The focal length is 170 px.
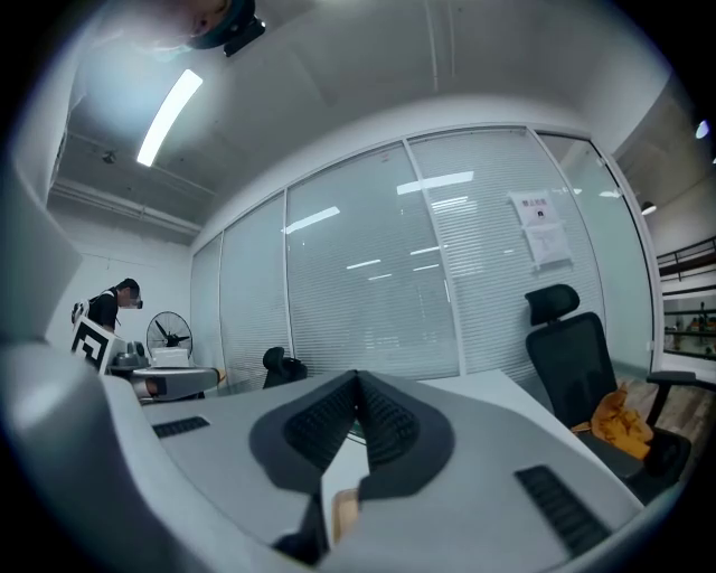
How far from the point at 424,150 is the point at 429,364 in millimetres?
1430

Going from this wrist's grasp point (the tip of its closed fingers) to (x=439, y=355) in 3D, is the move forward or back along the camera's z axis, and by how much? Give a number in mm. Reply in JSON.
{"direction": "forward", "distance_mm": 726}

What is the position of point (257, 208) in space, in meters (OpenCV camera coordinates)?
(-1.062, -0.818, 1.493)

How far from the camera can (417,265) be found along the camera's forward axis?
926 mm

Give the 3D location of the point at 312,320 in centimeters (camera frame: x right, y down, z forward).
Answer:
(-32.8, 22.3, 111.5)

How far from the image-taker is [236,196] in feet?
5.570

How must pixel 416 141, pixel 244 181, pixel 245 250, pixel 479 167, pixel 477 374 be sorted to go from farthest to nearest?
pixel 244 181 → pixel 245 250 → pixel 416 141 → pixel 479 167 → pixel 477 374

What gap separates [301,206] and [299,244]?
1.139 feet

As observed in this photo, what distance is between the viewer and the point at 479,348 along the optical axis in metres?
0.764

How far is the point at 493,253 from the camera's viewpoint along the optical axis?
0.789m

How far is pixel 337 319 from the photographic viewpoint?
105.6 centimetres

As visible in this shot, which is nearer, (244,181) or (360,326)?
(360,326)

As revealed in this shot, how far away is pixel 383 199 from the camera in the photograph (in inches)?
41.10

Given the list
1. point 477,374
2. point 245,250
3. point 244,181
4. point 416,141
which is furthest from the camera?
point 244,181

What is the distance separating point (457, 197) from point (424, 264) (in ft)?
1.592

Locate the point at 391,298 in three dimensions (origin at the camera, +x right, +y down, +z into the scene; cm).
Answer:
(17.4, 6.0, 95.9)

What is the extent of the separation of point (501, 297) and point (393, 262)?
25.25 inches

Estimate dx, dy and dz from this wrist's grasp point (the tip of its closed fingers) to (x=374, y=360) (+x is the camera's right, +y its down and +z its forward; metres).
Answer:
(0.086, 0.378, 0.842)

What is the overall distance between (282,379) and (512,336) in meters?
1.381

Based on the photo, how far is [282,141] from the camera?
1553 mm

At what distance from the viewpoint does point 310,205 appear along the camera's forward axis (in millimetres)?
1247

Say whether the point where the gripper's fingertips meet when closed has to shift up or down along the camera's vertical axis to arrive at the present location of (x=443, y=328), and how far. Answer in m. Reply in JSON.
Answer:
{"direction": "down", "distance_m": 0.165}

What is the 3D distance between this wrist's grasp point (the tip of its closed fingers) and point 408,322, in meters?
0.860

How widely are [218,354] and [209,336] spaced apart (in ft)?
0.961

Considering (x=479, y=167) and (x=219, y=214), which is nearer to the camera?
(x=479, y=167)

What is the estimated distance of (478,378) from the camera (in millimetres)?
680
